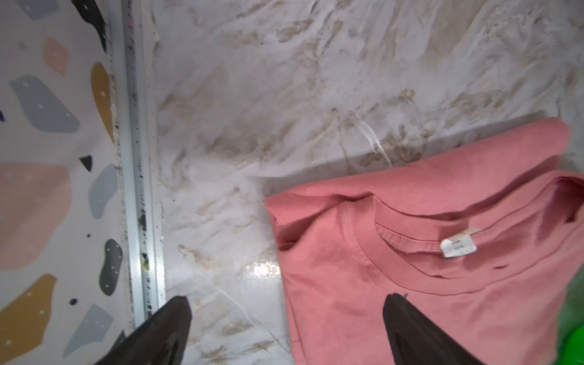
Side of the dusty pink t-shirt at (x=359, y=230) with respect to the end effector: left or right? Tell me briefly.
I'd say right.

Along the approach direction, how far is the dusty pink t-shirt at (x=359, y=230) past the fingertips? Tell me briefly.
The dusty pink t-shirt at (x=359, y=230): 7 centimetres.

